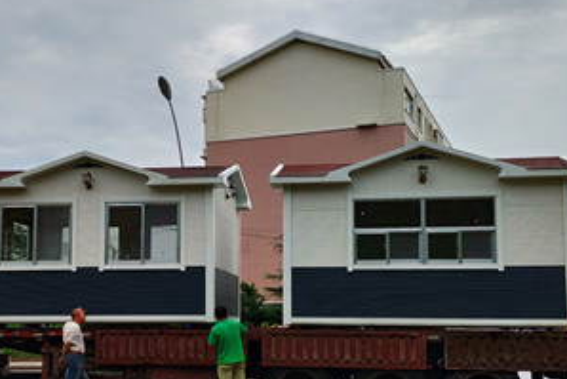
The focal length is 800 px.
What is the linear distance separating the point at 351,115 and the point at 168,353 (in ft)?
89.3

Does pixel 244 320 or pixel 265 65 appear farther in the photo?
pixel 265 65

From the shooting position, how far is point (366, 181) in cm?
1468

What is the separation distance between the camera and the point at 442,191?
14.4 meters

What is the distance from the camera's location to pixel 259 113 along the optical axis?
4070 cm

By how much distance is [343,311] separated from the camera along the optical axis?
14.1 m

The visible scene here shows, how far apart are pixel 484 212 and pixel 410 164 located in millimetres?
1533

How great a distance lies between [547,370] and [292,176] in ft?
17.7

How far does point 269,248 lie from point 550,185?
25524 mm

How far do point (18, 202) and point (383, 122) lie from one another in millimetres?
26310

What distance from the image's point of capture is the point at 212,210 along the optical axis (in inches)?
576

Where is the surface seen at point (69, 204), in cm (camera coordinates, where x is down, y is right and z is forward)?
(28, -406, 1494)

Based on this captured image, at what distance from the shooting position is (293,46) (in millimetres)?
40835

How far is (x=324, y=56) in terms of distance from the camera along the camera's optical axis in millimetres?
40225

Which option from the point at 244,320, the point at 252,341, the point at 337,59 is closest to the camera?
the point at 252,341

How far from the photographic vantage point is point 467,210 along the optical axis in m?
14.5

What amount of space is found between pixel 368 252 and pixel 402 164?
1683 millimetres

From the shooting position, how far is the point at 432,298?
13999mm

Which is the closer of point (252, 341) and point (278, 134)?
point (252, 341)

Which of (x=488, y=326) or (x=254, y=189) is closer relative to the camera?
(x=488, y=326)

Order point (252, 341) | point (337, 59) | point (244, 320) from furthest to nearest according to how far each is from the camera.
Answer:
point (337, 59)
point (244, 320)
point (252, 341)

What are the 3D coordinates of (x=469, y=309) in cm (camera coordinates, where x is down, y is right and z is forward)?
(206, 316, 1389)

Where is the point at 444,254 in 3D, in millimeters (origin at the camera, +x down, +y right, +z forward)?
(1145, 2804, 14269)
